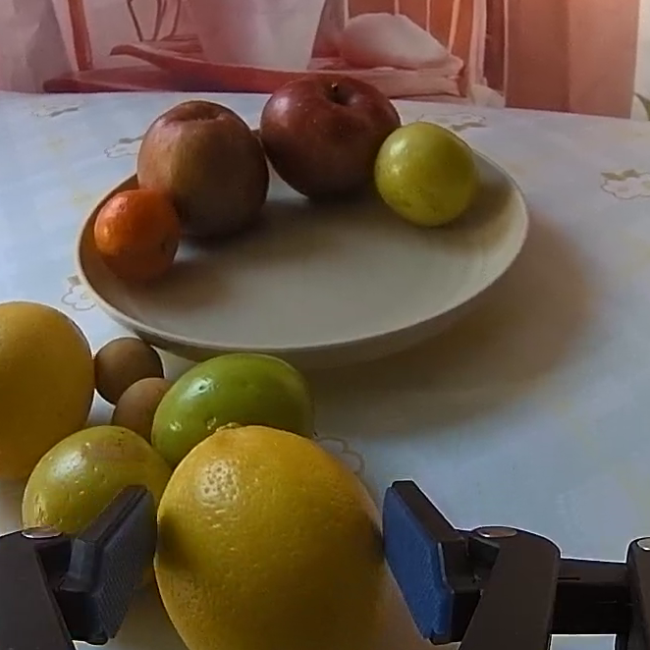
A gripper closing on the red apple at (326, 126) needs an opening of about 5.8 cm.
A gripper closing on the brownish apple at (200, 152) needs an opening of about 6.6 cm.
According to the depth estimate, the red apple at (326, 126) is 32.8 cm from the camera.
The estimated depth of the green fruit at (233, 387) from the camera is 20.3 cm.
